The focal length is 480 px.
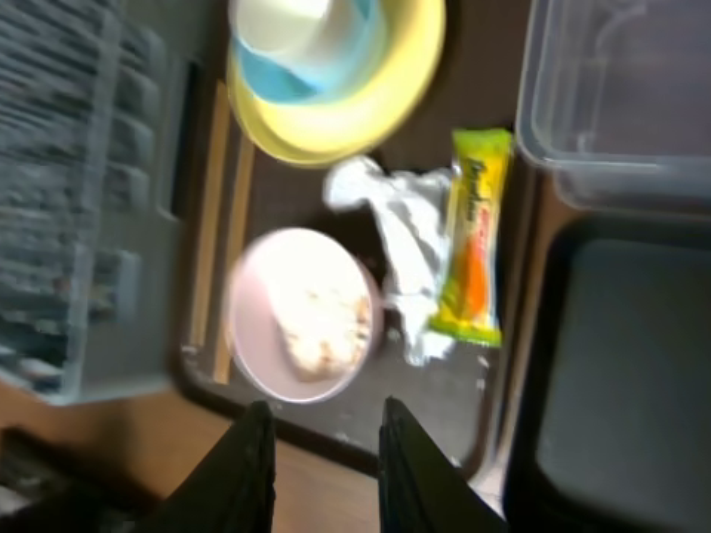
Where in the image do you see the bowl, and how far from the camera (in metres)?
[294,320], 0.377 metres

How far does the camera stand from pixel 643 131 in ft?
0.91

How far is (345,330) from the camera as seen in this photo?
0.35m

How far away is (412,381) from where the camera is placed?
0.34 metres

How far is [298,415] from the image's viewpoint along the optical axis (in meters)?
0.38

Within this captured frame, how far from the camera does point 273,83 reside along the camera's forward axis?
341 millimetres

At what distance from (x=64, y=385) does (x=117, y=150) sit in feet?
0.64

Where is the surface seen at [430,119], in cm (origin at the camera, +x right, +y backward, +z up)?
(5.1, -33.6, 10.2)

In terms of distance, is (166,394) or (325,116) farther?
(166,394)

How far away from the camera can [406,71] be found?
339 millimetres

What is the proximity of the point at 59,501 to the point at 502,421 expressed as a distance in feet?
1.52

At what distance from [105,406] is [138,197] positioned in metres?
0.24

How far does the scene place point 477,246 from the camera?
305mm

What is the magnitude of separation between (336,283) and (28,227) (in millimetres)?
432

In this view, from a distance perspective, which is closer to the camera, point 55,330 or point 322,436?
point 322,436

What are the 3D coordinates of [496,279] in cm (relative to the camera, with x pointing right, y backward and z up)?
(8.9, -31.1, -0.8)

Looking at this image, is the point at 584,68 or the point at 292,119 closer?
the point at 584,68

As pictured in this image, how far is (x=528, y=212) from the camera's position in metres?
0.30
